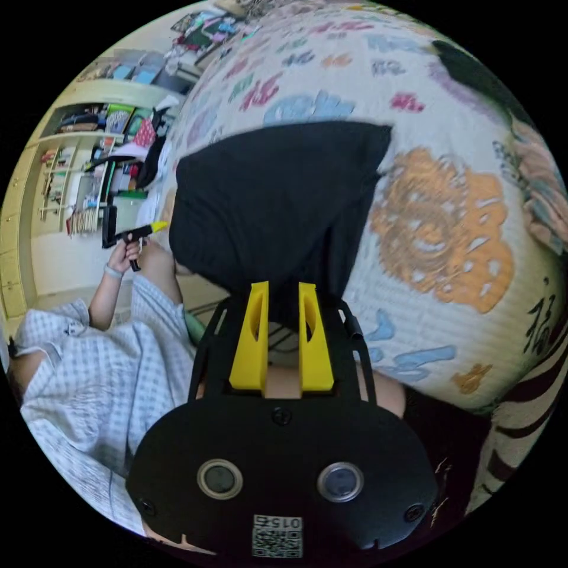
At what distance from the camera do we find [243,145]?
244mm

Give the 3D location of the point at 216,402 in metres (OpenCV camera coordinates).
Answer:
(-0.024, 0.039, 0.047)

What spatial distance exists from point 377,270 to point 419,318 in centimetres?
7.4

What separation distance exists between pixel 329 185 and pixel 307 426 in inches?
8.71

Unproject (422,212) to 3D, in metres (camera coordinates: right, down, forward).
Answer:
(0.150, -0.082, 0.132)

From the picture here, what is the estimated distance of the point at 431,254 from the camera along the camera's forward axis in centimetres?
13.4

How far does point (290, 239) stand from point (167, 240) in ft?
1.682

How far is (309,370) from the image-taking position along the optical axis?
0.210 feet

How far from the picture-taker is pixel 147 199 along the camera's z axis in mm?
597

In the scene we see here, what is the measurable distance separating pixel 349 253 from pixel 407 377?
181 millimetres

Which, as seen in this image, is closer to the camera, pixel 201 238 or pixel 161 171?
pixel 201 238

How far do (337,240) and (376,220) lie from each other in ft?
0.169

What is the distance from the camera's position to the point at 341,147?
0.162 meters

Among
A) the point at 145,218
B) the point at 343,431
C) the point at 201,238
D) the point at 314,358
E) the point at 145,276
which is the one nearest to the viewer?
the point at 343,431

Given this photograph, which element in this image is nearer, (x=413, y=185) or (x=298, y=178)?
(x=413, y=185)

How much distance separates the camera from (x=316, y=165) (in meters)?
0.182

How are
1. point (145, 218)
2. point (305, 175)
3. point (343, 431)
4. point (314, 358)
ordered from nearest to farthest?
point (343, 431)
point (314, 358)
point (305, 175)
point (145, 218)

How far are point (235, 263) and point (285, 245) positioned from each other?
0.120 m

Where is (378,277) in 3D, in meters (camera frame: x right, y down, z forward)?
(0.106, -0.012, 0.169)

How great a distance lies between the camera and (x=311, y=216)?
0.636 ft

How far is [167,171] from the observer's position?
0.497 meters

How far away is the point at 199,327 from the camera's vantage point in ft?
1.441

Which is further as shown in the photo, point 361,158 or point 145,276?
point 145,276
